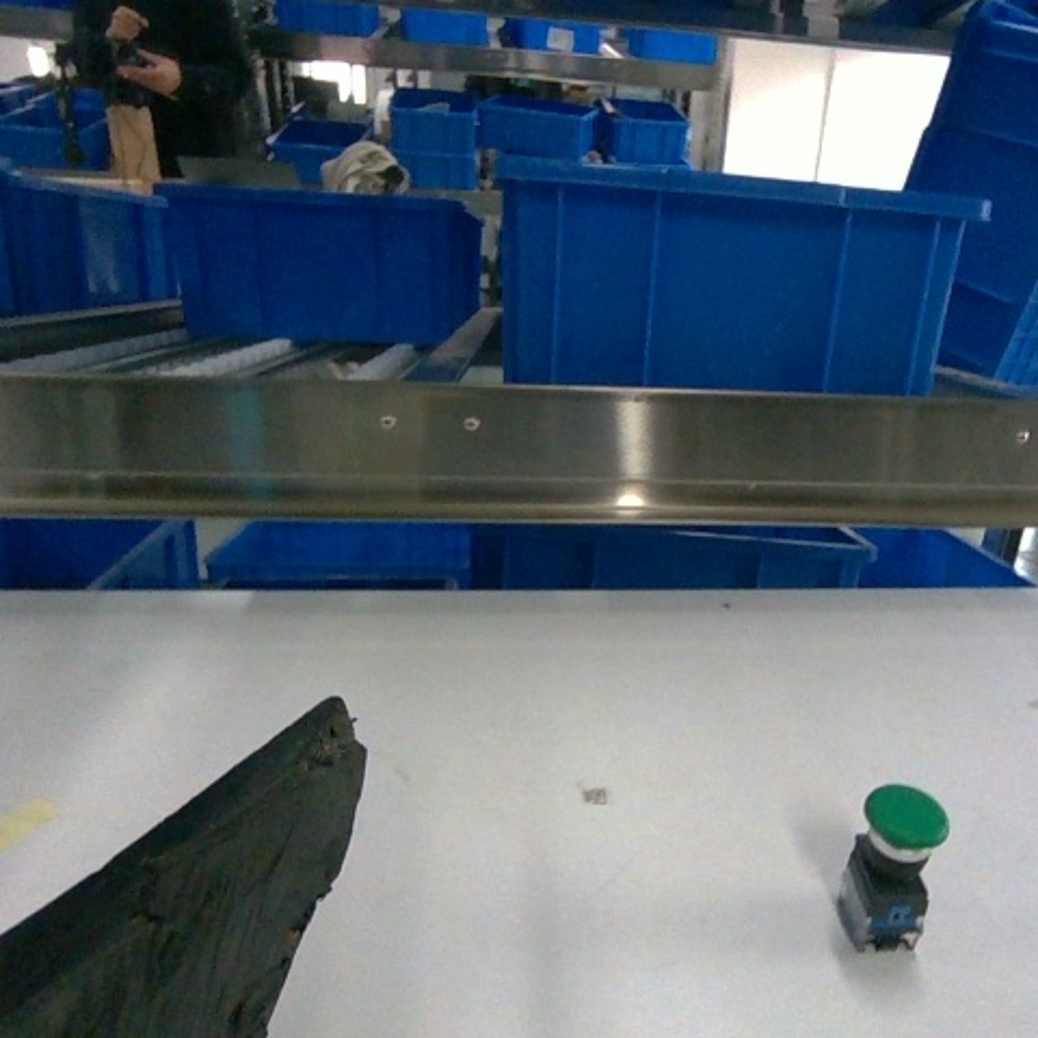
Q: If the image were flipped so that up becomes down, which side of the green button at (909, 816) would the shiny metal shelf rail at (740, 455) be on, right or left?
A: Left.
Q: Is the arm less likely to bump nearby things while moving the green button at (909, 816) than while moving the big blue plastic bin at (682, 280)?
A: Yes.
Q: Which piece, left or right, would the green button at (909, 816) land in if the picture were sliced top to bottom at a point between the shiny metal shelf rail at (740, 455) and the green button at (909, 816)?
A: Right.
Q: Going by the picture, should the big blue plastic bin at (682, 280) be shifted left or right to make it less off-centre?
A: Left.
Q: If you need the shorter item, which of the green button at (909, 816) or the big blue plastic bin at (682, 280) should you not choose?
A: The big blue plastic bin.
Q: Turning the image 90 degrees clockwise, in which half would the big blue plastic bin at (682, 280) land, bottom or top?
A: Bottom.
